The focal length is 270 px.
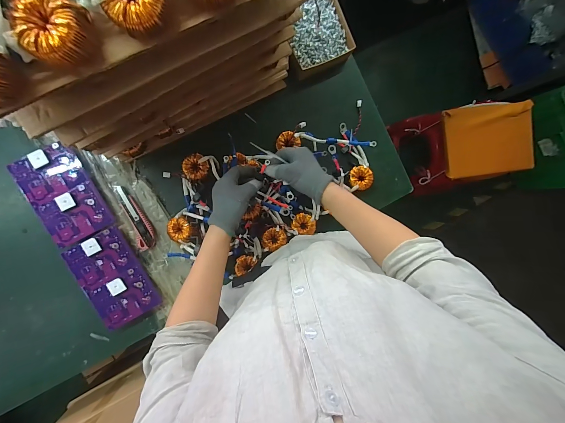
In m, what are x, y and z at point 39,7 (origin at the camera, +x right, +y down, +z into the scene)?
(-0.215, -0.181, 0.236)

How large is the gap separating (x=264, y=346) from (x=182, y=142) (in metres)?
0.505

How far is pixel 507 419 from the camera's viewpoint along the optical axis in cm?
18.9

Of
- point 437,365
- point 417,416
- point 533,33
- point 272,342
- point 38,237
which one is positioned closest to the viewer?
point 417,416

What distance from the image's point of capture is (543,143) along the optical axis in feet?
4.112

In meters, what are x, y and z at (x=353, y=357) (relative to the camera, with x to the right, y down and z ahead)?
(0.066, 0.136, 0.249)

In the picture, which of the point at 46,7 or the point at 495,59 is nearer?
the point at 46,7

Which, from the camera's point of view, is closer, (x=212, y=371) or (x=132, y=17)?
(x=132, y=17)

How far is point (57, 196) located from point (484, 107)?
4.154ft

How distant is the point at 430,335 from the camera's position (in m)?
0.253

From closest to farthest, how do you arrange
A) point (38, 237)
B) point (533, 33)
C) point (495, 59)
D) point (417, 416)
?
point (417, 416) < point (38, 237) < point (533, 33) < point (495, 59)

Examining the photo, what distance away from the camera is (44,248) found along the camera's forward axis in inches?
22.56

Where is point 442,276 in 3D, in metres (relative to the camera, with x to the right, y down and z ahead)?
(0.209, 0.085, 0.349)

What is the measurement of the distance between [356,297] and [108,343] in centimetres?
61.4

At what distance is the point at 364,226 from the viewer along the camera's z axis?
44.4 centimetres

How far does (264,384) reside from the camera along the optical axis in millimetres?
253

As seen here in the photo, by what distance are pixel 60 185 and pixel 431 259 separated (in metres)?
0.713

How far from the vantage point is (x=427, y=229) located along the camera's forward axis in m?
1.524

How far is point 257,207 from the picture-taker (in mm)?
567

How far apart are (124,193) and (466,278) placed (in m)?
0.652

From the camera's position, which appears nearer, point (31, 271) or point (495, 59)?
point (31, 271)

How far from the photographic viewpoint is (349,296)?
0.983ft

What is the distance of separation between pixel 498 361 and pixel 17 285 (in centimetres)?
83.0
